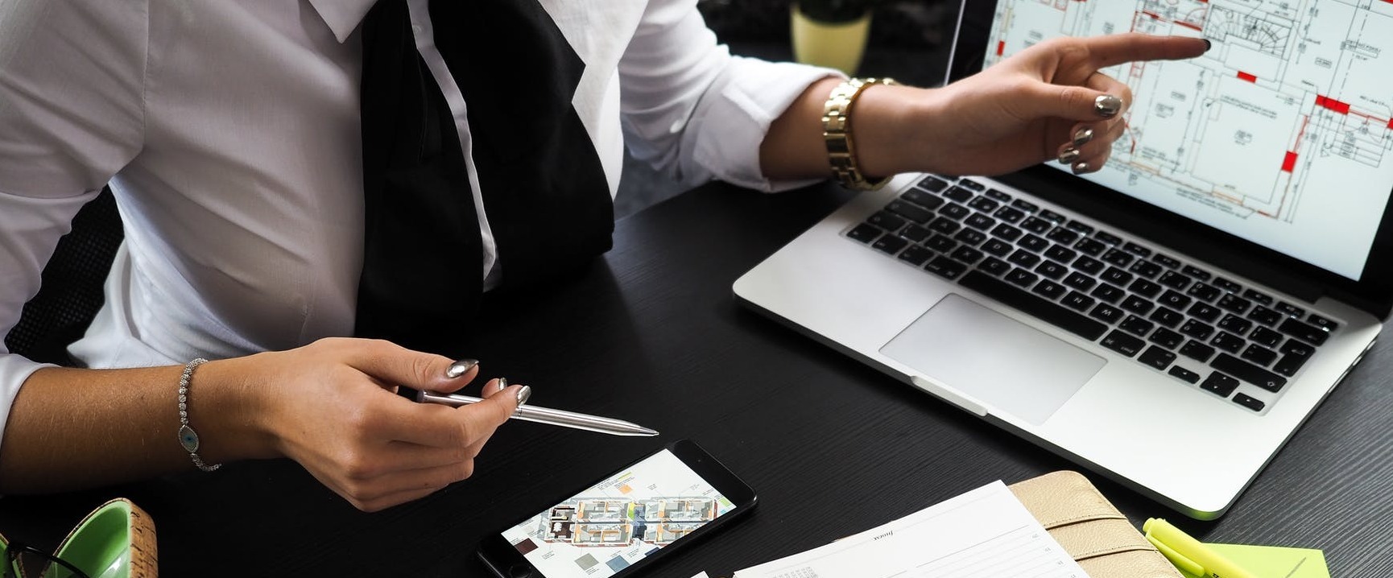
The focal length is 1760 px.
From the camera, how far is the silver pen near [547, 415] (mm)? About 848 mm.
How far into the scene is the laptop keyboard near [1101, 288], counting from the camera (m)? About 0.964 m.
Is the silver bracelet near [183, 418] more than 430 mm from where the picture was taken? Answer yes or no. Yes.
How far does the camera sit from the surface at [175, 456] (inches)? About 33.3 in.
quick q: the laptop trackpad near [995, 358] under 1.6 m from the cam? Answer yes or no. Yes.
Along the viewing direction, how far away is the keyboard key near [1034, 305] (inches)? About 37.8 in.
